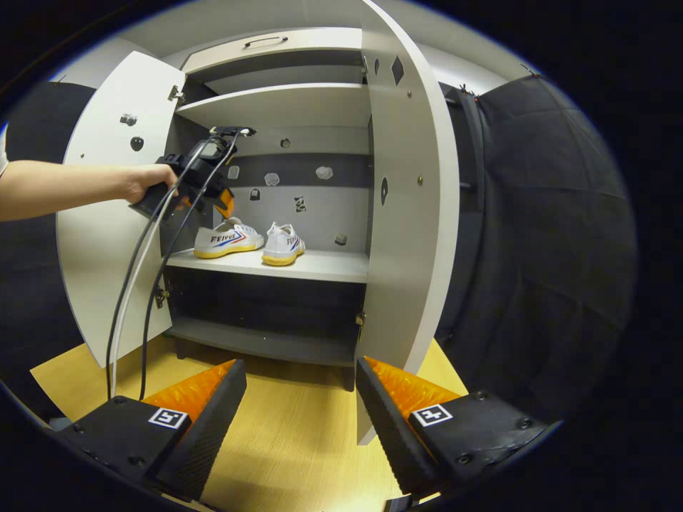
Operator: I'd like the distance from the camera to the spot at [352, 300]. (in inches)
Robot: Approximately 26.6 in.
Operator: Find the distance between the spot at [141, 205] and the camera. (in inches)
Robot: 8.9 in, roughly.
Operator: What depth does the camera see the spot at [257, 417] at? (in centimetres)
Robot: The depth is 32.9 cm.
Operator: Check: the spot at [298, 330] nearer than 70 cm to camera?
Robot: Yep.
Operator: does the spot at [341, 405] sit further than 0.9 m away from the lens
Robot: Nope.
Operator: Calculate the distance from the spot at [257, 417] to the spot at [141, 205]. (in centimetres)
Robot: Best guess: 49.5 cm.
